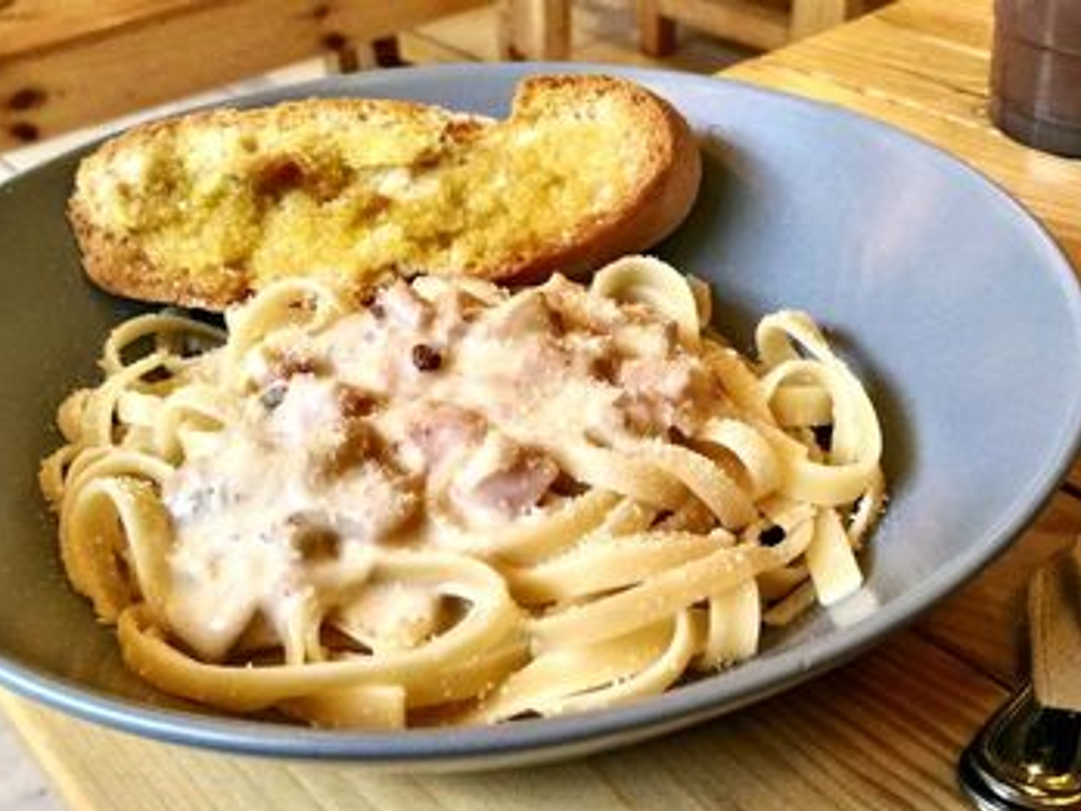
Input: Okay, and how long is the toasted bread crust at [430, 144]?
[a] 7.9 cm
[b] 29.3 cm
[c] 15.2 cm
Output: c
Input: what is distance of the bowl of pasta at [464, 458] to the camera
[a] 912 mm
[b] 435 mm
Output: b
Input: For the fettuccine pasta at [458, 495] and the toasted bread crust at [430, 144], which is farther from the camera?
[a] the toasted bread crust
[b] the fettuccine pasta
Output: a
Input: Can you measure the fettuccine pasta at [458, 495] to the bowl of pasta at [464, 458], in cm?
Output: 0.7 cm.
